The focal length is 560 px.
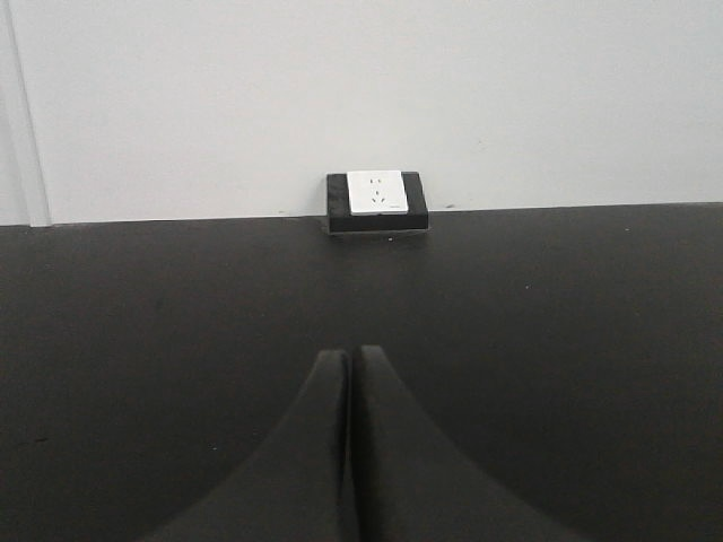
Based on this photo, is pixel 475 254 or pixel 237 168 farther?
pixel 237 168

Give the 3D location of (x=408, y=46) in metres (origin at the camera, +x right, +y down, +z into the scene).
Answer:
(0.086, -0.292, 0.816)

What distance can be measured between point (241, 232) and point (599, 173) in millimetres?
582

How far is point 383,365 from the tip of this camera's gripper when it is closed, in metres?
0.01

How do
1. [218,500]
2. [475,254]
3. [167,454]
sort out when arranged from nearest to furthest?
[218,500]
[167,454]
[475,254]

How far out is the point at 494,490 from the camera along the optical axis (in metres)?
0.07

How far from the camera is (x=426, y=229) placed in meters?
0.82

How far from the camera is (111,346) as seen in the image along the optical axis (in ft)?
1.67

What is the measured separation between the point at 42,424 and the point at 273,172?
53.1cm

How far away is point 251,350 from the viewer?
0.50m

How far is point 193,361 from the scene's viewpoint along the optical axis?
0.48 meters

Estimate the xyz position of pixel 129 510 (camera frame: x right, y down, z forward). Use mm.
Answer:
(-129, 155, 328)

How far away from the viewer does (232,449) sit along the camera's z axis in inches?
14.83

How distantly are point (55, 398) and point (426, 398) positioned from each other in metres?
0.29

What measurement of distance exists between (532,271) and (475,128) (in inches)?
11.53

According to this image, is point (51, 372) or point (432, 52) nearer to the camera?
point (51, 372)

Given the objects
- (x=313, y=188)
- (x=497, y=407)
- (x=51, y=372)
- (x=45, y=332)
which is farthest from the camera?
(x=313, y=188)

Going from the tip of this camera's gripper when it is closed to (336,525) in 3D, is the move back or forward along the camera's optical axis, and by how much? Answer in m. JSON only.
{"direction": "back", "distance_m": 0.059}

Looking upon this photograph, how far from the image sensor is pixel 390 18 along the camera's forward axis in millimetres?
800

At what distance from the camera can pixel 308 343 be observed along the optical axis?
51.1cm

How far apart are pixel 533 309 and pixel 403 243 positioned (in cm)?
23.2

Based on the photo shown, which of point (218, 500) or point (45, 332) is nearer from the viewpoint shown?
point (218, 500)

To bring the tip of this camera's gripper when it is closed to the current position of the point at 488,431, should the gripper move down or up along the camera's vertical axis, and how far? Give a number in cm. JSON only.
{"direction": "down", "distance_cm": 10.1}

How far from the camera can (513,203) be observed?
3.005ft

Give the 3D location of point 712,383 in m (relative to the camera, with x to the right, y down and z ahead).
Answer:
(0.291, 0.110, 0.449)

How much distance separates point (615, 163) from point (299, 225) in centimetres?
52.1

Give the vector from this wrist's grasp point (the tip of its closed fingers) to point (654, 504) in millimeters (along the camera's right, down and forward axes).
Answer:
(180, 123, 211)
